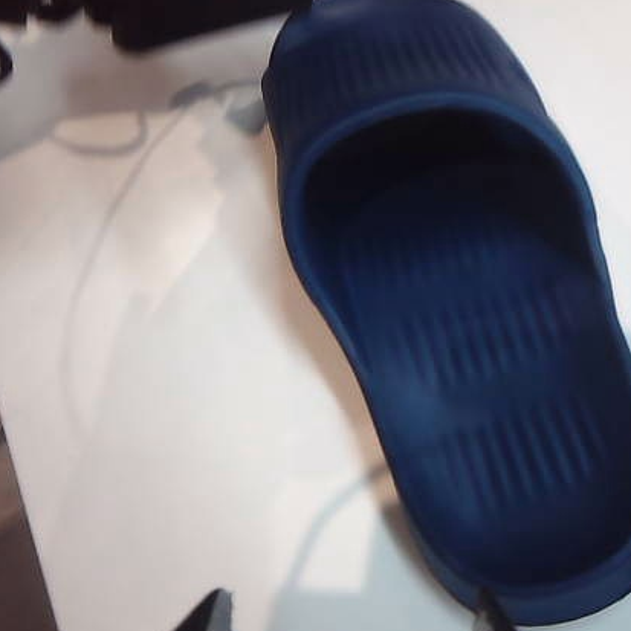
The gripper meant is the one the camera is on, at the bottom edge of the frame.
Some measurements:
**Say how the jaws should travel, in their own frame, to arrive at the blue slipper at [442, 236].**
Right by 1.4cm, down by 2.2cm, forward by 17.7cm.

